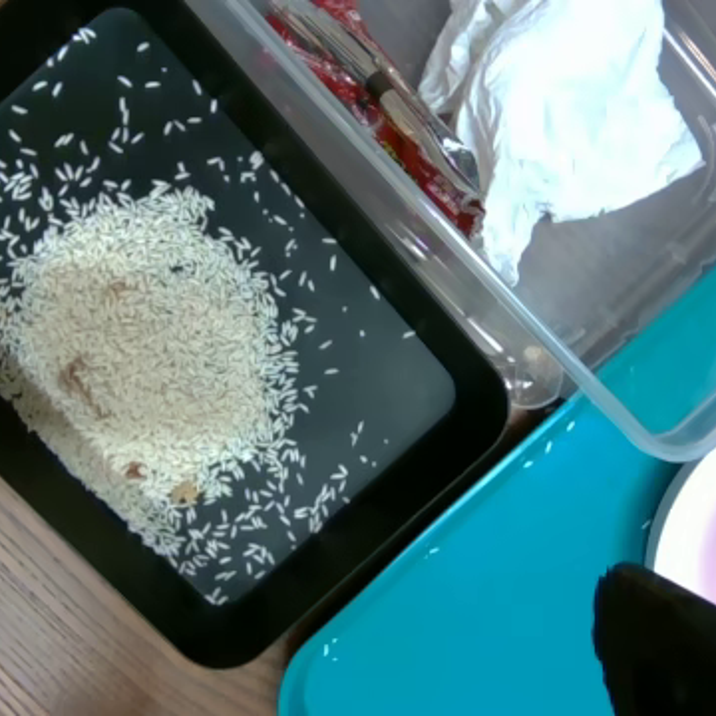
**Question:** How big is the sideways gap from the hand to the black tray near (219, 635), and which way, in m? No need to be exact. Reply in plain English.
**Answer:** Taken left-right from the claw, the black tray near (219, 635) is located 0.03 meters to the left.

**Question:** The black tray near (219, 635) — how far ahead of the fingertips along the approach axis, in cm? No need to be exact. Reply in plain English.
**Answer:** Along the gripper's pointing direction, the black tray near (219, 635) lies ahead of the fingertips by 15 centimeters.

